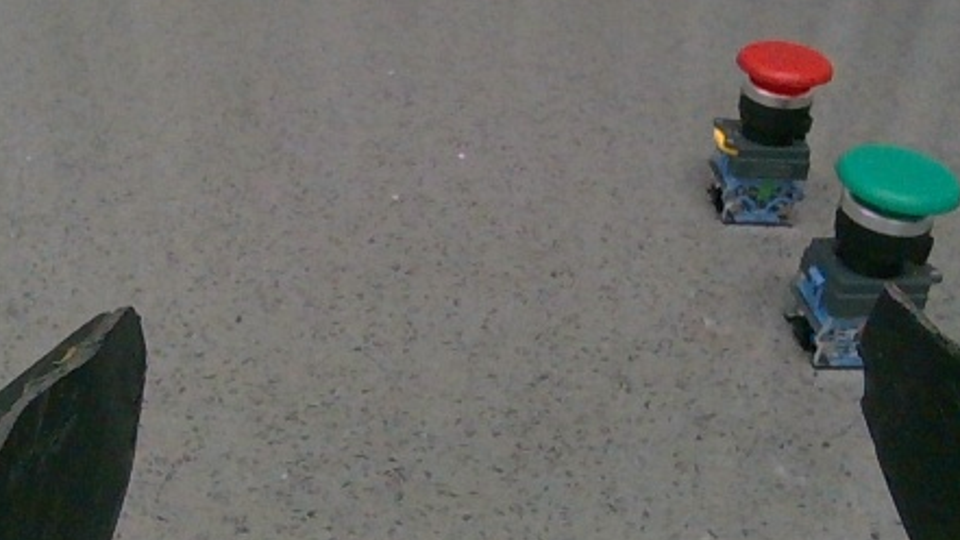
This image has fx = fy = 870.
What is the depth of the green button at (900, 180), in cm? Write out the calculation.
Real size ≈ 3.6 cm
Endpoints: (841, 180), (958, 180)
Size in the image = 958 − 841 = 117 px
Depth = focal length × real size / size in the image = 870 × 3.6 / 117 = 26.8 cm
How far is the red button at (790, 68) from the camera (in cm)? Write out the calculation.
Real size ≈ 3.6 cm
Endpoints: (741, 68), (832, 68)
Size in the image = 832 − 741 = 91 px
Depth = focal length × real size / size in the image = 870 × 3.6 / 91 = 34.4 cm
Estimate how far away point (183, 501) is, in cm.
25.6
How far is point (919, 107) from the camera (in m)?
0.489
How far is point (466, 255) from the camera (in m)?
0.364
